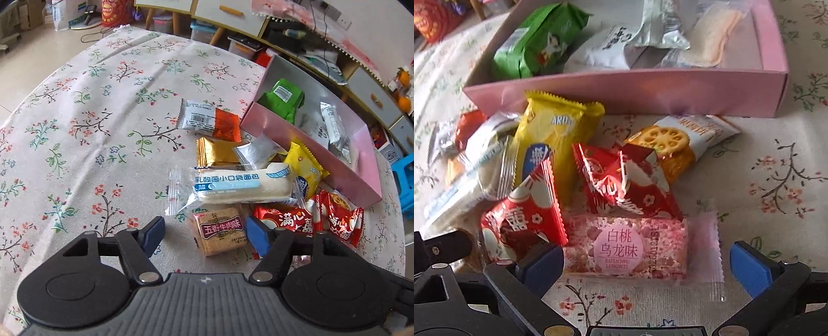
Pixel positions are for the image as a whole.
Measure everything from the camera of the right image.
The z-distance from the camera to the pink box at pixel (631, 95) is 20.2 cm.
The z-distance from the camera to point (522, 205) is 15.8 cm.
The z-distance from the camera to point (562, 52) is 25.9 cm.
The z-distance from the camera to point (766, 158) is 18.0 cm.
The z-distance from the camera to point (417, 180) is 25.8 cm.
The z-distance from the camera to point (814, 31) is 22.3 cm.
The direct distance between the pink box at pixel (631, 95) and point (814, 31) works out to 20.0 cm.
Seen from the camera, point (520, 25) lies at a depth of 28.1 cm.
